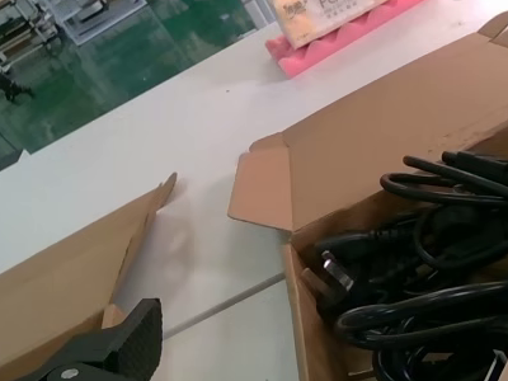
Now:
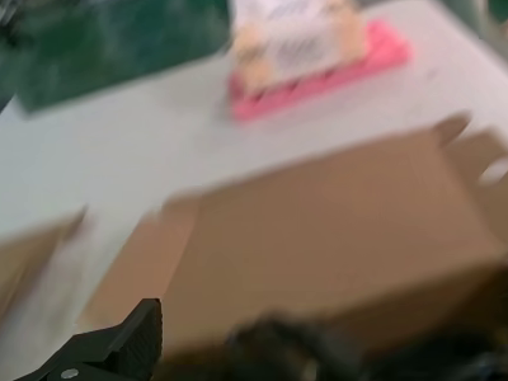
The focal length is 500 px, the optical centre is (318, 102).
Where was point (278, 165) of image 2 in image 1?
[345, 95]
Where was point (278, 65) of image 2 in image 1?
[319, 14]
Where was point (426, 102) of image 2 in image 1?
[464, 16]
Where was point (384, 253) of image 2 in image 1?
[484, 108]
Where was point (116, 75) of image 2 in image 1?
hidden
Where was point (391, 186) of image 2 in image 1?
[464, 72]
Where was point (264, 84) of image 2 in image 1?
[309, 36]
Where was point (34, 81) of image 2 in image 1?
[36, 135]
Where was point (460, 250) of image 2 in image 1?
out of view
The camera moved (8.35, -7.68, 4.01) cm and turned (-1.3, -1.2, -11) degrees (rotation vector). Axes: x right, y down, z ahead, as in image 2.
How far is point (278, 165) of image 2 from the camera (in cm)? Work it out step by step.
In image 1: (345, 95)
Lens distortion: small
Without the rotation = (345, 95) rotated by (1.3, 1.2, 11) degrees = (357, 90)
Parallax in x = 357 - 278 = 79 px
Pixels from centre = 357 - 318 = 39 px
Depth = (focal length * move right - pixels from centre * move ahead) / parallax = (500 * 8.35 - 39 * 4.01) / 79 = (4175 - 156.39) / 79 = 4018.61 / 79 = 50.9 cm
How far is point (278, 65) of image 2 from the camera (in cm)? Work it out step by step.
In image 1: (319, 14)
Lens distortion: small
Without the rotation = (319, 14) rotated by (1.3, 1.2, 11) degrees = (347, 5)
Parallax in x = 347 - 278 = 69 px
Pixels from centre = 347 - 318 = 29 px
Depth = (focal length * move right - pixels from centre * move ahead) / parallax = (500 * 8.35 - 29 * 4.01) / 69 = (4175 - 116.29) / 69 = 4058.71 / 69 = 58.8 cm
